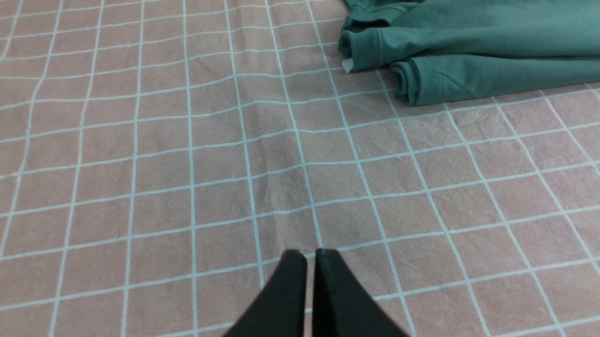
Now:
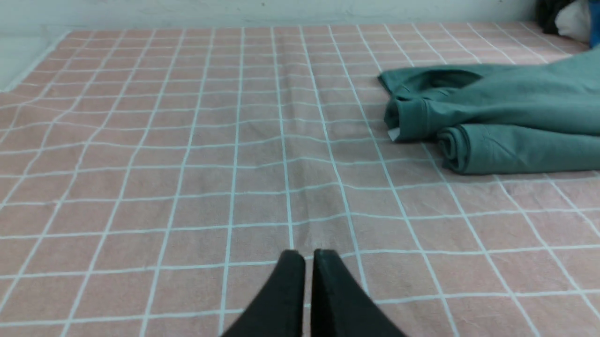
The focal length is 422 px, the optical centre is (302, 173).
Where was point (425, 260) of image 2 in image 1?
[372, 206]
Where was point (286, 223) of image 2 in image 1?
[245, 177]
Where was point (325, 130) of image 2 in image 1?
[278, 61]
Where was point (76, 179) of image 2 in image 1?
[30, 145]
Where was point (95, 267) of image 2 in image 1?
[70, 243]
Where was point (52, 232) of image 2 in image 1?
[20, 209]
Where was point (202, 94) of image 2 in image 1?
[144, 22]
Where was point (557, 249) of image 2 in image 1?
[492, 182]
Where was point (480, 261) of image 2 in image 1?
[421, 201]
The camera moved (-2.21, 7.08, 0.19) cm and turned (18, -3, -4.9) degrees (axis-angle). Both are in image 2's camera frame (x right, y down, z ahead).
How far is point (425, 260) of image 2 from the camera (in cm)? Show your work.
In image 1: (372, 206)
Lens distortion: small
Corrected for the turn = (372, 206) rotated by (-18, 3, 4.9) degrees = (392, 356)
Parallax in y = 356 - 260 = 96 px
Pixels from centre = 356 - 173 = 183 px
Depth = (focal length * move down - pixels from centre * move ahead) / parallax = (422 * 7.08 - 183 * 0.19) / 96 = (2987.76 - 34.77) / 96 = 2952.99 / 96 = 30.8 cm
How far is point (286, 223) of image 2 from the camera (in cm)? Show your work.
In image 1: (245, 177)
Lens distortion: small
Corrected for the turn = (245, 177) rotated by (-18, 3, 4.9) degrees = (259, 310)
Parallax in y = 310 - 223 = 87 px
Pixels from centre = 310 - 173 = 137 px
Depth = (focal length * move down - pixels from centre * move ahead) / parallax = (422 * 7.08 - 137 * 0.19) / 87 = (2987.76 - 26.03) / 87 = 2961.73 / 87 = 34.0 cm
